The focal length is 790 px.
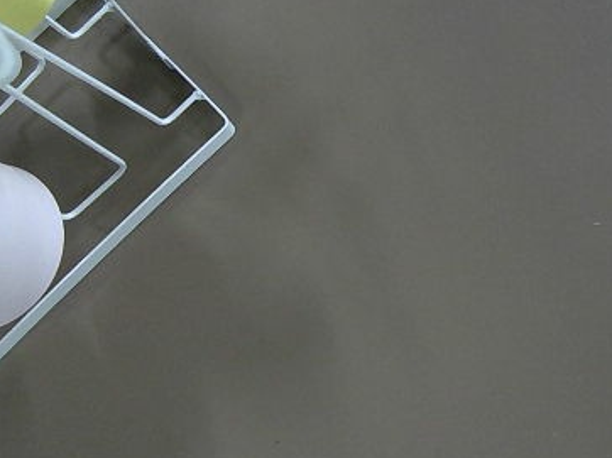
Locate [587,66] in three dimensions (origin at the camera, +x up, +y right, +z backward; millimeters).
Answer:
(90, 155, -418)

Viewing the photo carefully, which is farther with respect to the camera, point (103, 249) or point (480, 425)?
point (103, 249)

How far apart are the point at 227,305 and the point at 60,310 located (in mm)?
92

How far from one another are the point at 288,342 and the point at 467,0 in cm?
21.6

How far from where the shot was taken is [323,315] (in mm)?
417

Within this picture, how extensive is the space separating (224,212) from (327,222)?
58 mm

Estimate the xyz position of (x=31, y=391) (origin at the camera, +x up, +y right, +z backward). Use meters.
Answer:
(-0.086, -0.144, -0.437)

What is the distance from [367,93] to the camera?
438mm

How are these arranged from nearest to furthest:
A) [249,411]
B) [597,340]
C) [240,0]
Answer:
1. [597,340]
2. [249,411]
3. [240,0]

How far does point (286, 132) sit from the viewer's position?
44.2cm

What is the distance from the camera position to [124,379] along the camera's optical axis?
1.410 feet

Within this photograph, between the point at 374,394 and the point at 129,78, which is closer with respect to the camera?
the point at 374,394

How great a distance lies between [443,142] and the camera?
424 millimetres

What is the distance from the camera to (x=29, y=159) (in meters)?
0.465

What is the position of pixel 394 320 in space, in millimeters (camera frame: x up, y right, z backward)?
(-48, 46, -410)

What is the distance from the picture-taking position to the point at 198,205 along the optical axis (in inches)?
17.41

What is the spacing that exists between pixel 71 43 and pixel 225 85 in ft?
0.320

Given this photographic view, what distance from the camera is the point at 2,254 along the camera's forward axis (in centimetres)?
32.5

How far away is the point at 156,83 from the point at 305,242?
12.9 cm

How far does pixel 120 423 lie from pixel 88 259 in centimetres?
8.8

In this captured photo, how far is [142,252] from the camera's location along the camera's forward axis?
0.443m

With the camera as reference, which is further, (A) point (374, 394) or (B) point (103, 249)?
(B) point (103, 249)

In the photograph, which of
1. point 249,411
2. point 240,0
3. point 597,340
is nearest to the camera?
point 597,340
